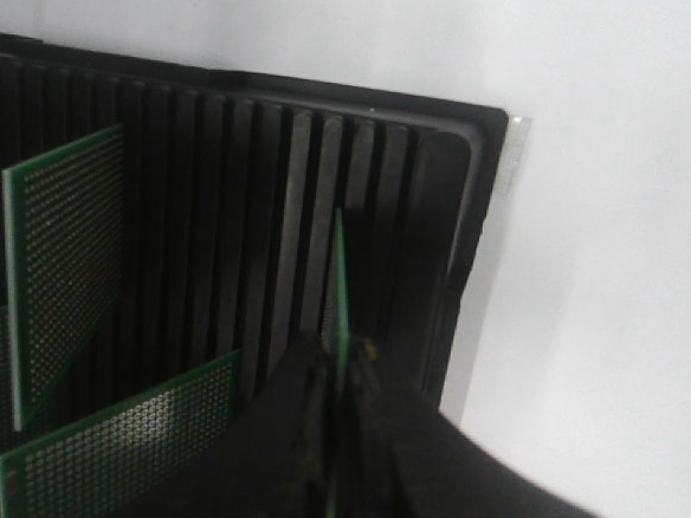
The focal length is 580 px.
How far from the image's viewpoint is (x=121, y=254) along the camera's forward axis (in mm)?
195

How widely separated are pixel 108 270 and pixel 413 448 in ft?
0.453

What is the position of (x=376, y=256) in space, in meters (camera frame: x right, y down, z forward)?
(0.009, -0.001, 0.169)

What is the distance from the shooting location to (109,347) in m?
0.207

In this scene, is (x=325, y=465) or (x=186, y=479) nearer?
(x=186, y=479)

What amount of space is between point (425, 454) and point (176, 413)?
0.124 metres

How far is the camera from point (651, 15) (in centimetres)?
16.7

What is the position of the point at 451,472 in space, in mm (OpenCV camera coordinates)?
(12, 25, 70)

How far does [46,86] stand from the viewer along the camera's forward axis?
7.38 inches

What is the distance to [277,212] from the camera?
0.577 ft

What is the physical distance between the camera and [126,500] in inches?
6.90

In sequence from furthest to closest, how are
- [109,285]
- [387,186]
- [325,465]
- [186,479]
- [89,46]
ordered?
[89,46] > [109,285] > [387,186] > [325,465] > [186,479]

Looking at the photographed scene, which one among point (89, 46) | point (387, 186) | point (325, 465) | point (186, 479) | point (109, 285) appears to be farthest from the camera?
point (89, 46)

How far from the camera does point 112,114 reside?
0.598 ft

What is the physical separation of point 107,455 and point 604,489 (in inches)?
6.17

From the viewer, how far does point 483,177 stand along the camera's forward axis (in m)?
0.184

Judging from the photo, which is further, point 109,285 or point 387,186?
point 109,285

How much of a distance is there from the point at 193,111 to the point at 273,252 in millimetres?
49

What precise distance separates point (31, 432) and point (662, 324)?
0.227 metres

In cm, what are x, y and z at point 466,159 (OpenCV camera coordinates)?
(3.2, -2.6, 15.3)

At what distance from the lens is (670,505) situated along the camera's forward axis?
193mm

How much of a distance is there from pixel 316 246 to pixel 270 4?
8.8 centimetres

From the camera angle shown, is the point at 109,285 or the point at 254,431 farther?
the point at 109,285
